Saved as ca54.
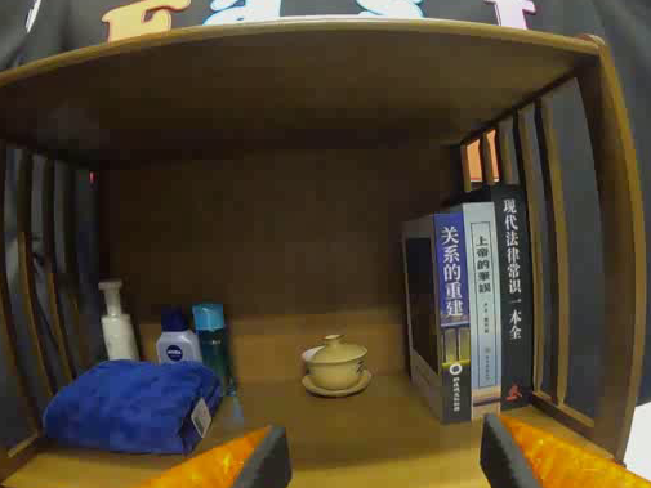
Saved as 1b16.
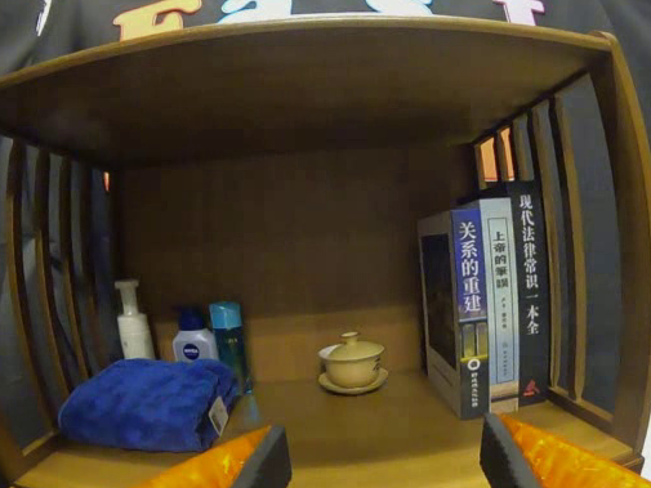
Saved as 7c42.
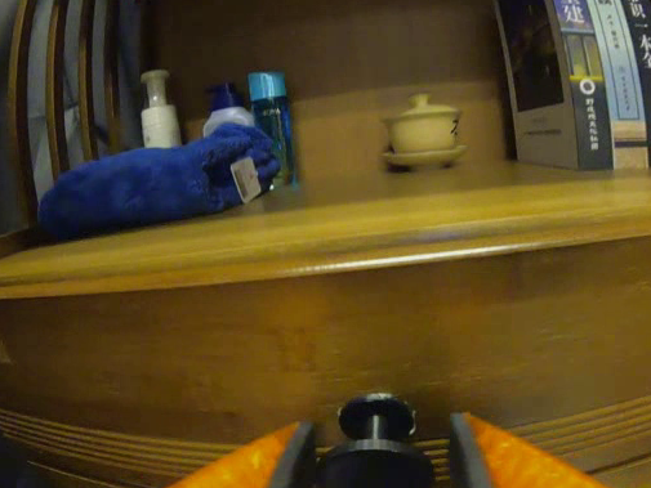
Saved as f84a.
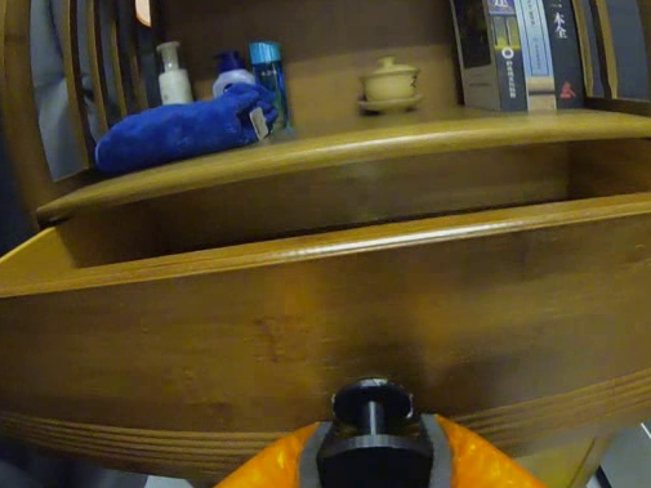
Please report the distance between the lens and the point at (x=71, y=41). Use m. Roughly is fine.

0.34 metres

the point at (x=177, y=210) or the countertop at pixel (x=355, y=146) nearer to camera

the countertop at pixel (x=355, y=146)

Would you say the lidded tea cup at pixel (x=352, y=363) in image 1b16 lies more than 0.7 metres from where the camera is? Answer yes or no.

no

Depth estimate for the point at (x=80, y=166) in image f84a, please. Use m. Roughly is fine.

0.39 metres

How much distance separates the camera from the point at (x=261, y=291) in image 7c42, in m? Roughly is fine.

0.15 metres

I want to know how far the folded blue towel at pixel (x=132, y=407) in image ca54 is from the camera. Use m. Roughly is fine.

0.37 metres

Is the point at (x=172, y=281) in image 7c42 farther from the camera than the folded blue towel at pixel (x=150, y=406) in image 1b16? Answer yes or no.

no

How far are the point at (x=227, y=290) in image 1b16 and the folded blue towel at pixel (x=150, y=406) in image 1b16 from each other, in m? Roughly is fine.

0.26 metres

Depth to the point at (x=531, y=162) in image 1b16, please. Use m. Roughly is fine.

0.42 metres

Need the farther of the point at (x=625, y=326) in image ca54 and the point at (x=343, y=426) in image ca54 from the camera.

the point at (x=343, y=426) in image ca54

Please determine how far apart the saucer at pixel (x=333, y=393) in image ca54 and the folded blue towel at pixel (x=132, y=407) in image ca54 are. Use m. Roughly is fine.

0.25 metres

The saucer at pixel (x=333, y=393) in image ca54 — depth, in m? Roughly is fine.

0.49 metres

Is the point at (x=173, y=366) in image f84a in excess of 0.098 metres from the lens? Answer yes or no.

yes

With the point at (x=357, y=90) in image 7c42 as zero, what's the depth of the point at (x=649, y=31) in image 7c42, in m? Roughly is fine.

-0.25 metres

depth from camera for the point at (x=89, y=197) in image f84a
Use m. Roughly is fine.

0.31 metres

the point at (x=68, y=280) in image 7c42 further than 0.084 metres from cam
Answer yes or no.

yes

